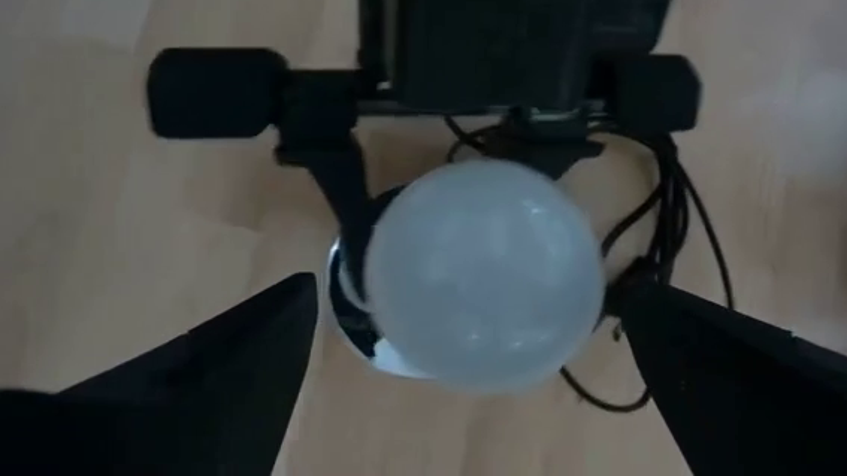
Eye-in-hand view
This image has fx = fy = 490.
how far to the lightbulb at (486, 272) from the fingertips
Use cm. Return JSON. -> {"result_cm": 0.7}
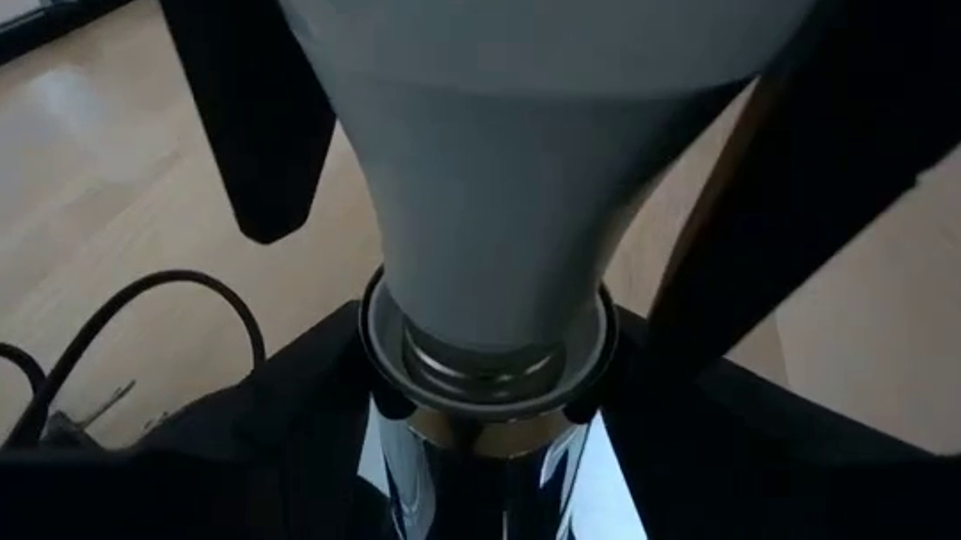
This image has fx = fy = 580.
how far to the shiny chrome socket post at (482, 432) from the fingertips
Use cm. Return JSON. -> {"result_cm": 2.8}
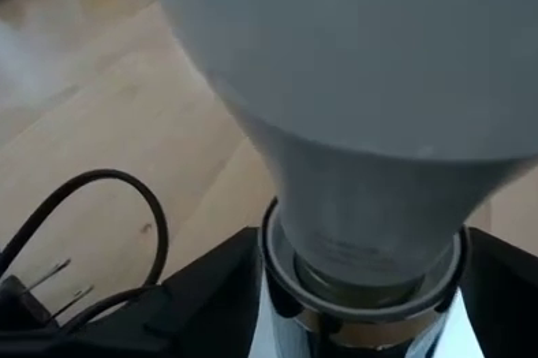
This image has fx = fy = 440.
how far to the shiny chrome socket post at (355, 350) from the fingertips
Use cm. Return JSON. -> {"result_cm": 2.6}
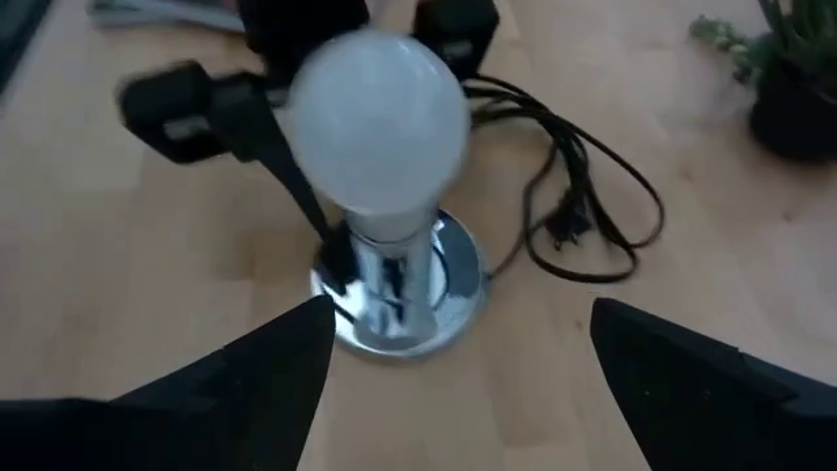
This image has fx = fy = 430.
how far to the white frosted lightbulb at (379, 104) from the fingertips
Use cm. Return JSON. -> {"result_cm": 6.7}
